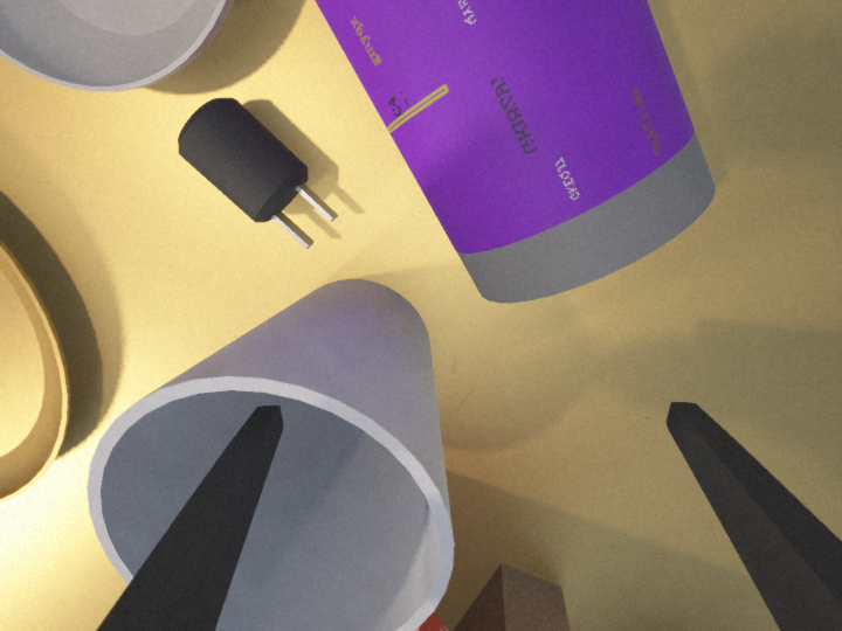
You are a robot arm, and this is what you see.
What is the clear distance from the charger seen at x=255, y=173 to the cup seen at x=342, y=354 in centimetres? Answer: 1.5 cm
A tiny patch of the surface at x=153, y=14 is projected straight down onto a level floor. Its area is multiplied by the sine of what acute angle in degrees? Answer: 90°
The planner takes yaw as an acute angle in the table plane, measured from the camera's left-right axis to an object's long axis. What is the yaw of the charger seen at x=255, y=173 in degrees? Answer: 44°
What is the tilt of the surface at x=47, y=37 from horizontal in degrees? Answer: 44°
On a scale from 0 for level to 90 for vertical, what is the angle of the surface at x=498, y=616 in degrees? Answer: 90°
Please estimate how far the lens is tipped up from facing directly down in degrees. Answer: 23°
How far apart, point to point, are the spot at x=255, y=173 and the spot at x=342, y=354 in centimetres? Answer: 6.9 cm
